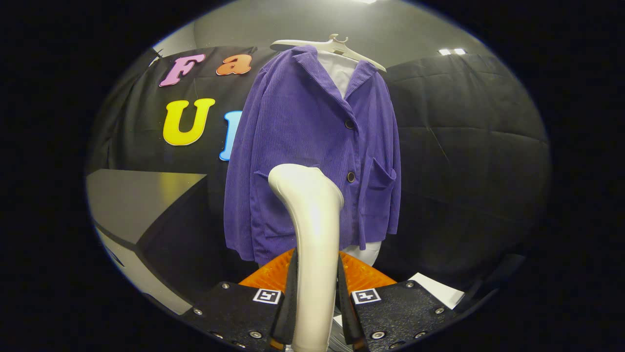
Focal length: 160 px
[request] camera to point column 441, row 194 distance pls
[reply] 53.8cm.
[request] Distance of point column 220, row 125 from the lens?
[reply] 65.2cm.
[request] Tell me if point column 296, row 263 is nearer to the camera than 16cm.
[reply] Yes.
[request] How far back from the lens is point column 453, row 178?
[reply] 48.3cm.
[request] How far is it from point column 441, row 194 over to point column 453, row 178?
[reply] 10.0cm.
[request] What depth would a depth sensor at the camera report for point column 256, row 220?
[reply] 26.4cm.
[request] I need to know if point column 338, row 80 is closer than 20cm to the camera.
[reply] No.
